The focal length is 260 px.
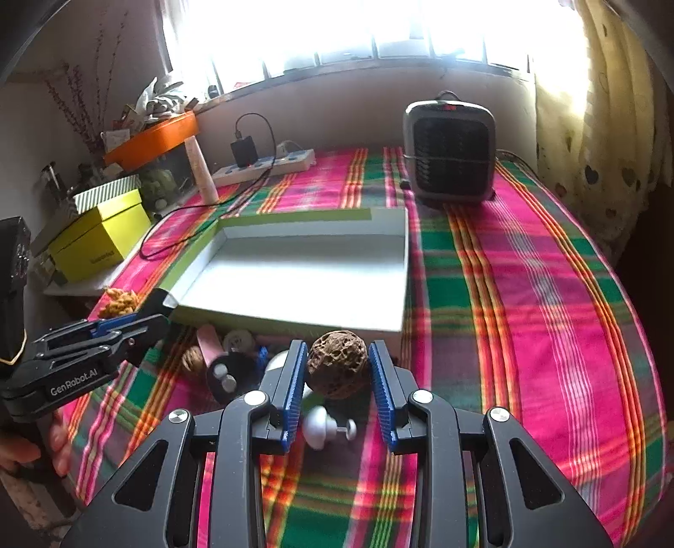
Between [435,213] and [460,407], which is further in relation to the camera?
[435,213]

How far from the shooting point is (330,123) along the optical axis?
551 mm

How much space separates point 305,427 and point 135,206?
58.1cm

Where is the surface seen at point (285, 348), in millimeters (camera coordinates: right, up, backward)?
(-36, -48, -183)

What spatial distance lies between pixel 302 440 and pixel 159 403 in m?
0.137

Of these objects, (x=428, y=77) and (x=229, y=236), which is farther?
(x=428, y=77)

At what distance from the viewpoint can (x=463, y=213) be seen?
28.8 centimetres

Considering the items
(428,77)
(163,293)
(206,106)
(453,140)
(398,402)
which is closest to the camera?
(398,402)

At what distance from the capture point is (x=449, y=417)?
0.065 meters

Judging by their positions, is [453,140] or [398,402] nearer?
[398,402]

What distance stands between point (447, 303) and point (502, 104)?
1.975ft

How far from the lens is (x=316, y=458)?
134 mm

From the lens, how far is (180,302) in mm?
258

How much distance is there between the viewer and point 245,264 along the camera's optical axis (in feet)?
0.935

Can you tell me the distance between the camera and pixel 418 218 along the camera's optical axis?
0.966 feet

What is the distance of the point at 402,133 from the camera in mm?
537

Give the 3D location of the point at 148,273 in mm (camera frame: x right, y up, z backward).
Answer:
(-289, 15, -328)

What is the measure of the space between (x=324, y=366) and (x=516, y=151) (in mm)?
717

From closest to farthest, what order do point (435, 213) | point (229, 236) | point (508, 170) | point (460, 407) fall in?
point (460, 407) → point (435, 213) → point (229, 236) → point (508, 170)

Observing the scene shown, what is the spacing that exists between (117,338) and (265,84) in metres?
0.660

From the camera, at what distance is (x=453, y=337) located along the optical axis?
177mm

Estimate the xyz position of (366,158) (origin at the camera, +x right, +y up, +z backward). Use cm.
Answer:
(6.5, 25.5, -48.6)

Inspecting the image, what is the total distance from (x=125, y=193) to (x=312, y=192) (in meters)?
0.419
